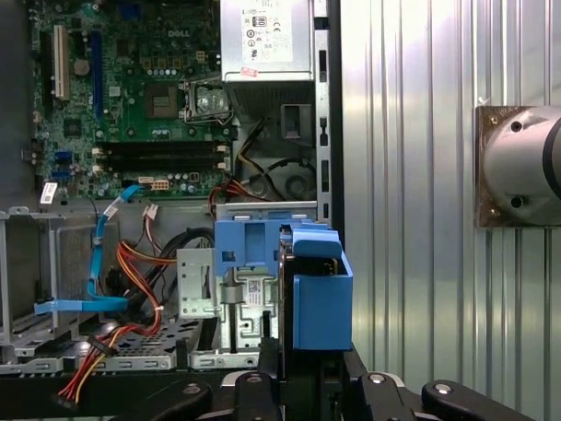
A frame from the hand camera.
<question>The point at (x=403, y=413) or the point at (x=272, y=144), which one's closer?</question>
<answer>Of the point at (x=272, y=144) and the point at (x=403, y=413), the camera is closer to the point at (x=403, y=413).</answer>
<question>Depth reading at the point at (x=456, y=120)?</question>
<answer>The range from the camera to the point at (x=456, y=120) is 47.1cm.</answer>
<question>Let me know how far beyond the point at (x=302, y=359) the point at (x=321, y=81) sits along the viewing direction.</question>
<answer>From the viewpoint, the point at (x=321, y=81) is farther than the point at (x=302, y=359) by approximately 17.8cm.</answer>
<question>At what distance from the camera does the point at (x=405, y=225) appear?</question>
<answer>From where the picture was taken, the point at (x=405, y=225) is about 47.4cm away.</answer>
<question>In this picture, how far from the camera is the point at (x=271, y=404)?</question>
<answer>In camera coordinates, the point at (x=271, y=404) has a depth of 9.4cm.</answer>
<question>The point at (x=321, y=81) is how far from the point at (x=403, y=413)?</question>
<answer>From the point at (x=403, y=413) to the point at (x=321, y=81) it is 26.6cm.</answer>
